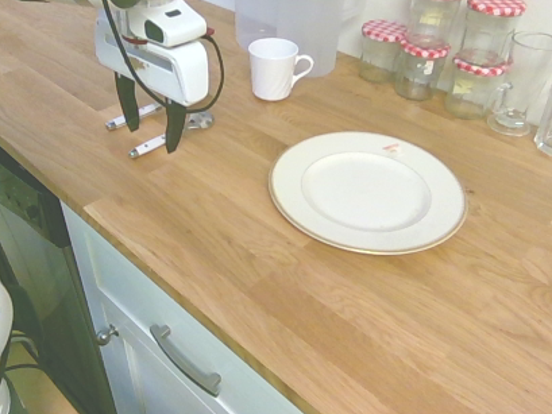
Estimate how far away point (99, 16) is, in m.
0.73
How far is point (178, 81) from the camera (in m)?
0.67
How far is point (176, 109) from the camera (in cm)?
71.9
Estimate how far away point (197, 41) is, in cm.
66.2
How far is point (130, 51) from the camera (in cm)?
71.2
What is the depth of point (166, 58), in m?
0.67
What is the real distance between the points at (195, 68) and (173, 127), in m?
0.11
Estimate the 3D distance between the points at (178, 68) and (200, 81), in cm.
3.6
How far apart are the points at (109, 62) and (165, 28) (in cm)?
16.2
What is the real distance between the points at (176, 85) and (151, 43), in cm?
5.8
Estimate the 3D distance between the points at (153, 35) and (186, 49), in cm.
4.3
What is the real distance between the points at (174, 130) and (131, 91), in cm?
9.7
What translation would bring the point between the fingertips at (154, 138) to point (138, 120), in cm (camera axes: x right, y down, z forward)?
-2.7, -2.8, 1.6
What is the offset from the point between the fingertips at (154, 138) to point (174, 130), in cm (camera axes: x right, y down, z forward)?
3.7, -0.6, -5.4
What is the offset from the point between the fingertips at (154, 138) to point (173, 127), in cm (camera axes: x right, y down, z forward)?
3.6, -0.9, -6.0
